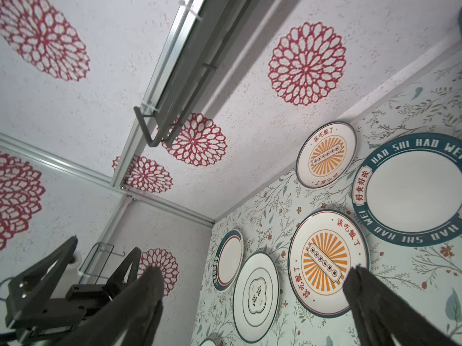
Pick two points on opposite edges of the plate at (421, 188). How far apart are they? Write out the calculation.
True size ≈ 17.4 cm
Edge pixels: (421, 133), (421, 246)
Size in the image = 246 − 133 = 113 px
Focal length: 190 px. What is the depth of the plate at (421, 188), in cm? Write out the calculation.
Depth = focal length × true size ÷ size in the image = 190 × 17.4 ÷ 113 = 29.3 cm
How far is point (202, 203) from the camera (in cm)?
84.9
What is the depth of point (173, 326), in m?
0.681
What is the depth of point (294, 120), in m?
0.539
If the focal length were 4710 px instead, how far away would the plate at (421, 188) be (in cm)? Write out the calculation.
Depth = focal length × true size ÷ size in the image = 4710 × 17.4 ÷ 113 = 725.3 cm
